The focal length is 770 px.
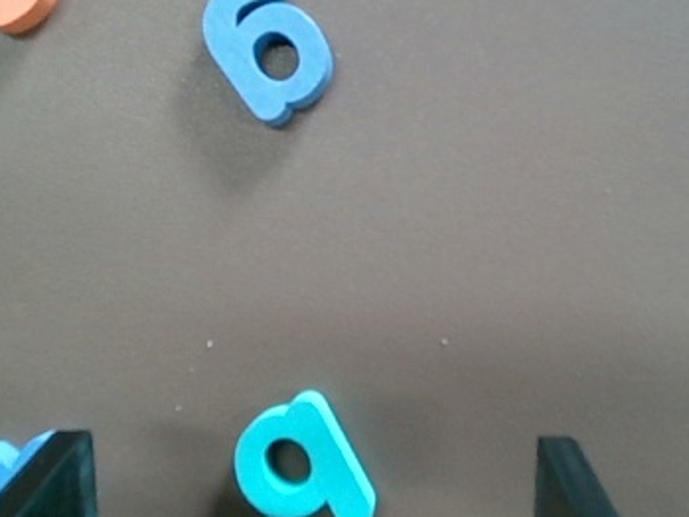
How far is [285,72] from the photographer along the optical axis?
182 millimetres

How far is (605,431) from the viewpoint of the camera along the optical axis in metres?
0.18

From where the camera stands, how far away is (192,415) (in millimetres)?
189

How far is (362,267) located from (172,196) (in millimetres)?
49

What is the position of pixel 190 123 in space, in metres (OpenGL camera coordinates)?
(-0.037, 0.033, -0.186)

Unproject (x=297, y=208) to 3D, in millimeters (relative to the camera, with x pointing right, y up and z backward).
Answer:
(-11, 12, -184)

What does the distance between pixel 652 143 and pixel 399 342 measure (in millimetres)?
76

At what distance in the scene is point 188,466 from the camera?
190 mm

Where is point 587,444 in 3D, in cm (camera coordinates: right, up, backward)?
(5.7, -4.3, -18.1)

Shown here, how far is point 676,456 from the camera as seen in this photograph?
0.587ft

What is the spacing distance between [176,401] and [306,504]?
39 mm

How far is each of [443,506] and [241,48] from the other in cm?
11.7

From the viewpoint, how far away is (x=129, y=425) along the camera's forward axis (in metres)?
0.19

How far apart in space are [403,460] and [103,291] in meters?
0.08

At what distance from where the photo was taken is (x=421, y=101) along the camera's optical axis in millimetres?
180

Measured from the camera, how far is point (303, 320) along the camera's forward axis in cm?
18.6

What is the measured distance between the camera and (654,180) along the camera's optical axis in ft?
0.58

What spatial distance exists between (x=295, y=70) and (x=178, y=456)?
0.10 m
